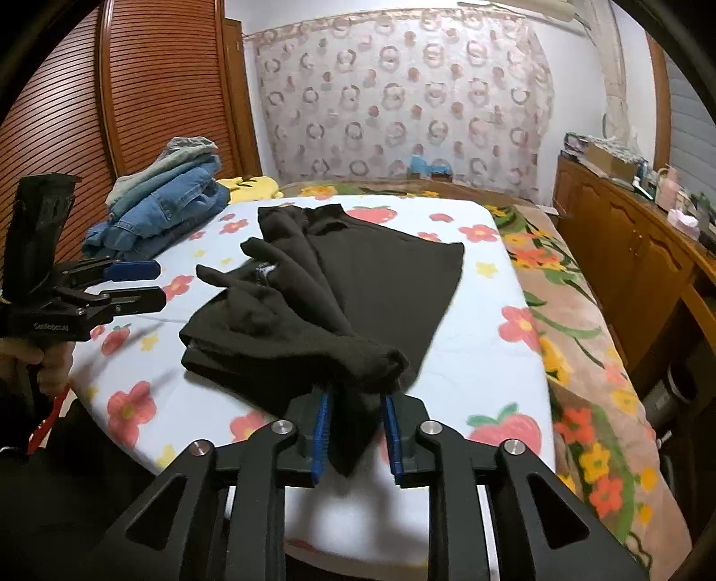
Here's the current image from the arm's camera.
| the pants at (394, 277) depth (from camera) | 26.7 cm |
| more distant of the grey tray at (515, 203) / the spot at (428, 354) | not in view |
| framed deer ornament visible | no |
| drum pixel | not in the image |
